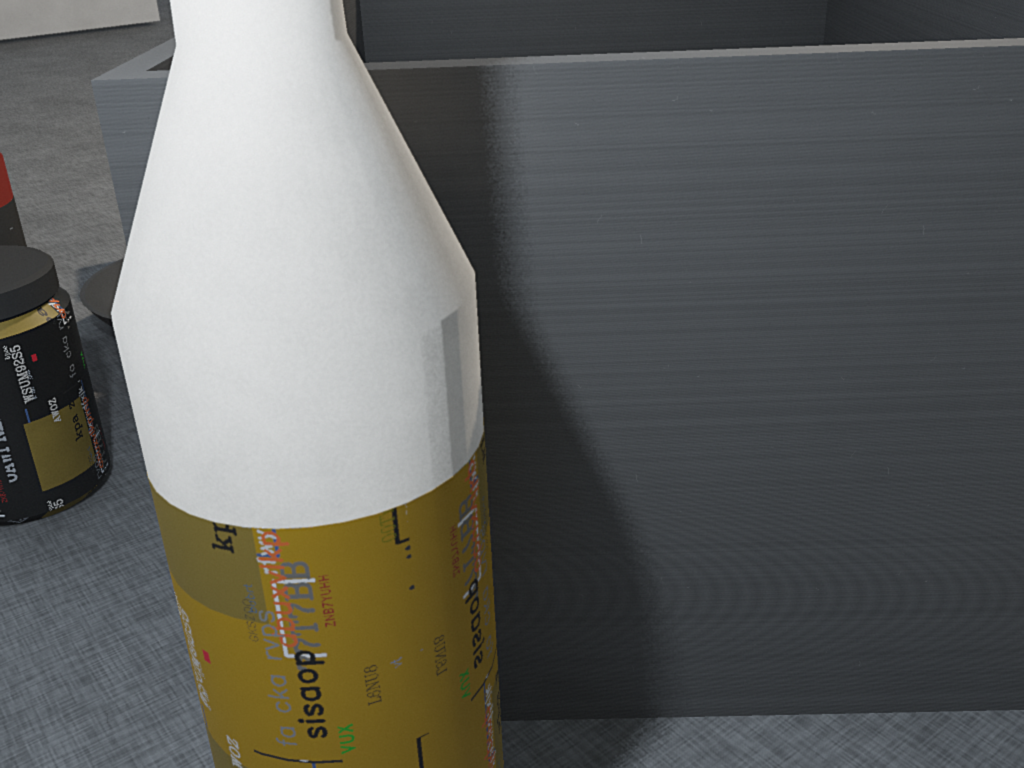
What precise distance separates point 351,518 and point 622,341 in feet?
0.376

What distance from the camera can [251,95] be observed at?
7.29 inches

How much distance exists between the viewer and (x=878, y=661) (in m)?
0.345

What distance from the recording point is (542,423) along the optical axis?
30.6 centimetres

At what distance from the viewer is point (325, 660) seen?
0.220 m

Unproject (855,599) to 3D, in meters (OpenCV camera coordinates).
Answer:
(0.110, 0.069, 0.334)

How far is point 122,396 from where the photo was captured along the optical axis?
0.594 meters

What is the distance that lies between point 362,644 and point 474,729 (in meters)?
0.050

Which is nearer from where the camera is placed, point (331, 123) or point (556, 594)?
point (331, 123)

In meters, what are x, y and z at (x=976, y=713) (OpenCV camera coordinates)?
(0.158, 0.112, 0.354)

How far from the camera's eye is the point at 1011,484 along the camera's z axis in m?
0.314

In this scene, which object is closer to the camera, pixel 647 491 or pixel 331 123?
pixel 331 123

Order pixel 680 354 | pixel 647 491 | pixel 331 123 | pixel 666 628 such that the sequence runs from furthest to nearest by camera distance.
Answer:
pixel 666 628, pixel 647 491, pixel 680 354, pixel 331 123

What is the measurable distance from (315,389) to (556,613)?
0.561 ft

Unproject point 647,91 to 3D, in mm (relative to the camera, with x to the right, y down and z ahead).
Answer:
(34, -74, 262)

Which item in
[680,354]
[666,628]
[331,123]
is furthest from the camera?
[666,628]

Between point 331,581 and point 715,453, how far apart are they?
14.0cm

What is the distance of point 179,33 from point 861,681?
290mm

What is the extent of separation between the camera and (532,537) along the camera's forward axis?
324 mm

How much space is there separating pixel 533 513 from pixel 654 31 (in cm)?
40.6

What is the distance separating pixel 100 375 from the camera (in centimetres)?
62.0

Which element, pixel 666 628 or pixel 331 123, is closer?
pixel 331 123

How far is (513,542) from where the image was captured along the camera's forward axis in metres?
0.325
